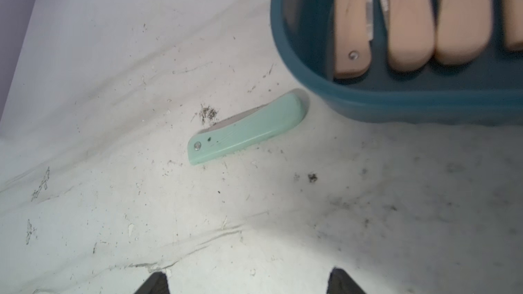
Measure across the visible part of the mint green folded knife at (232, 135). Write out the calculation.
True size ≈ 10.0 cm
Endpoints: (187, 155), (309, 102)
Size in the image = √((309 - 187)² + (155 - 102)²) = 133 px
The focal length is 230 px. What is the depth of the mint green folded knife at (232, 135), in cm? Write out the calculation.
Depth = focal length × true size / size in the image = 230 × 10.0 / 133 = 17.3 cm
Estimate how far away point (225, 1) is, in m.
0.214
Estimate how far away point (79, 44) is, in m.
0.312
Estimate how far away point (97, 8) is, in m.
0.309
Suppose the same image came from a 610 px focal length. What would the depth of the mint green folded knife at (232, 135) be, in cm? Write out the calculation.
Depth = focal length × true size / size in the image = 610 × 10.0 / 133 = 45.9 cm
